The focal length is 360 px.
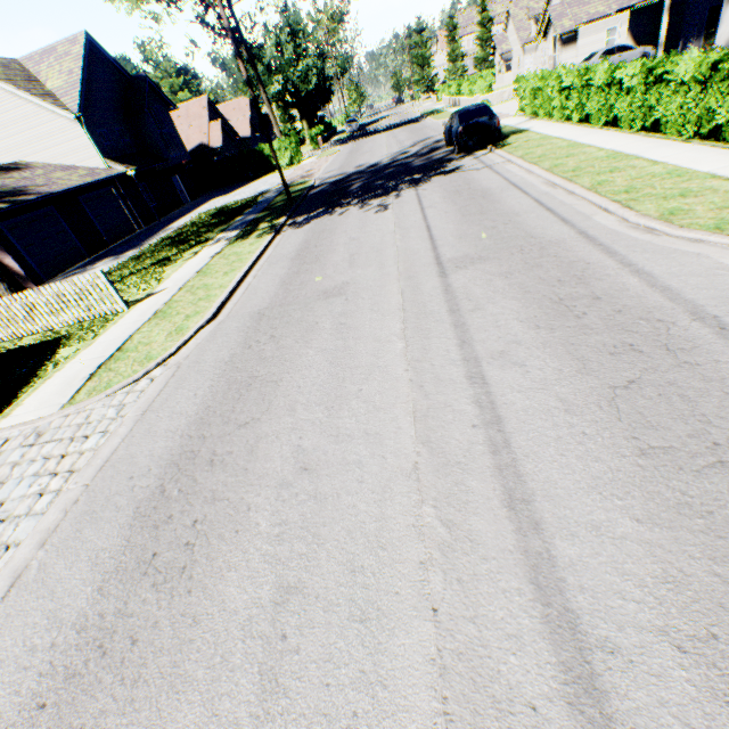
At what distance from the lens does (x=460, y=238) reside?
8406mm

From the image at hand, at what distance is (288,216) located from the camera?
15.4 m

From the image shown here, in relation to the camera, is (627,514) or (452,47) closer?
(627,514)

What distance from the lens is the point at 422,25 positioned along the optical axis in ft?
212

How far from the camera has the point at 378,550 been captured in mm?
3121

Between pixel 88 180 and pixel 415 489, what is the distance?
87.7 ft

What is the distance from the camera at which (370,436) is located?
4.19 metres

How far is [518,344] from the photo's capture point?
480 centimetres

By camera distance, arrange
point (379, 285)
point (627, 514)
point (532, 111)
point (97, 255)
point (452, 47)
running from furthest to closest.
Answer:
point (452, 47), point (97, 255), point (532, 111), point (379, 285), point (627, 514)

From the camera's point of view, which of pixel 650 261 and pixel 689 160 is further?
pixel 689 160

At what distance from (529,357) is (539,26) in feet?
167

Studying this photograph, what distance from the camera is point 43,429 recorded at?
6.26 metres

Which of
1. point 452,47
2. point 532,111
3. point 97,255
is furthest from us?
point 452,47

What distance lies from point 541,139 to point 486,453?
15.4 meters

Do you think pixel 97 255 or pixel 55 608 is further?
pixel 97 255

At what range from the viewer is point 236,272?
1063 cm

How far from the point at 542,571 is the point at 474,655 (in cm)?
76

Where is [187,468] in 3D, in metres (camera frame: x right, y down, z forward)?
(-2.22, 1.31, 4.57)

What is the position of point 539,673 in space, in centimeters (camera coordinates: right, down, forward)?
(108, 191, 225)

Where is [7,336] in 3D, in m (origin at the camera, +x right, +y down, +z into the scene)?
(-11.80, -0.92, 12.05)

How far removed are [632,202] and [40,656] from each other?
35.4 ft

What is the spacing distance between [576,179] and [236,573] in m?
11.1

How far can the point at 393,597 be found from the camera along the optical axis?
2.80 metres
